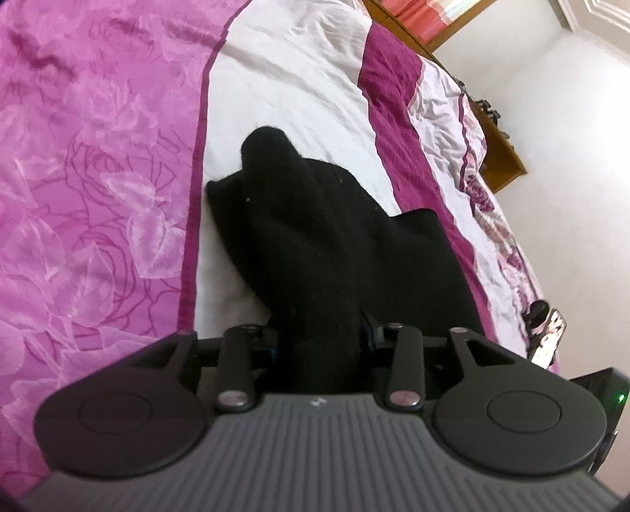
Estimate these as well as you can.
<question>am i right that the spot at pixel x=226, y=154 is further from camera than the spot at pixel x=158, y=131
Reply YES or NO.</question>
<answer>YES.</answer>
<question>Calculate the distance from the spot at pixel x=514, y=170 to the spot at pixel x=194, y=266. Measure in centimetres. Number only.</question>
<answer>255.2</answer>
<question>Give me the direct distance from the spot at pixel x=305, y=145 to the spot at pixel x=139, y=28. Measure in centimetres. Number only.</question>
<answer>25.1</answer>
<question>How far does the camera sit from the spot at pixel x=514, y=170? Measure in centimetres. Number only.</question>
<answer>197.7</answer>
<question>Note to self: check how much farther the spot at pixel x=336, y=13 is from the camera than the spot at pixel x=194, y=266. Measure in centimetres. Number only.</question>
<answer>37.6</answer>
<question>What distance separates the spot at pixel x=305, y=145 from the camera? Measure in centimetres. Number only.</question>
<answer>31.6</answer>
